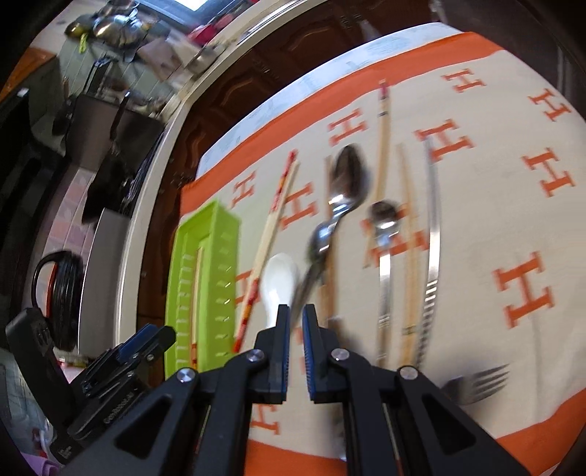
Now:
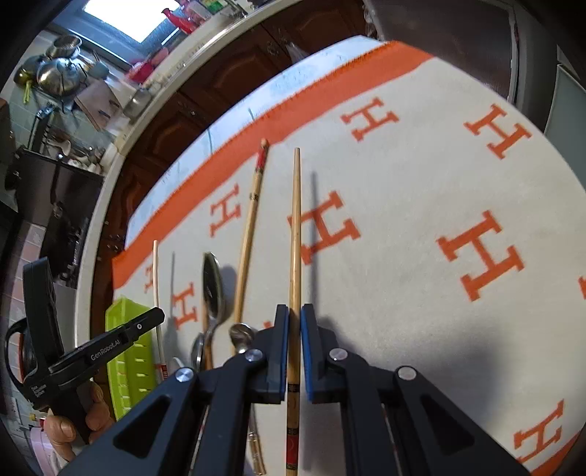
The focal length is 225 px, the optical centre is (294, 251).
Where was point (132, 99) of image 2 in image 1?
[197, 56]
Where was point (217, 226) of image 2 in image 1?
[338, 138]
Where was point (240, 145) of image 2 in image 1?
[350, 84]
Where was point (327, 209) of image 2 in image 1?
[446, 129]
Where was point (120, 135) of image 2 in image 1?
[183, 88]
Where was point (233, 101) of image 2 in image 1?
[305, 65]
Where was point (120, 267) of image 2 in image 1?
[191, 194]
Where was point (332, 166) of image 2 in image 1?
[443, 104]
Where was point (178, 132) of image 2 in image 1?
[248, 88]
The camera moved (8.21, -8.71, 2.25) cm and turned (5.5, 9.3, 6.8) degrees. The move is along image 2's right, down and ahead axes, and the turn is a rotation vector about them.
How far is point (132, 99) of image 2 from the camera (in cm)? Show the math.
Match in image 1: (197, 56)
Lens distortion: too large to triangulate
Depth by eye ≈ 66.6 cm
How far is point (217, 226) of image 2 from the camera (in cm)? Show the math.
Match in image 1: (338, 138)
Lens distortion: too large to triangulate
Depth by eye ≈ 23.4 cm
